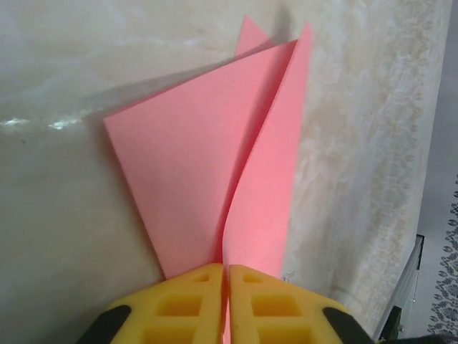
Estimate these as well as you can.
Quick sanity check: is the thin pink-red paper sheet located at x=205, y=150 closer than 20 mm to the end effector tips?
no

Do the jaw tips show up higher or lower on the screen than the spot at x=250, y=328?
higher

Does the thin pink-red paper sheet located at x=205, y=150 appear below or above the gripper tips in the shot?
above

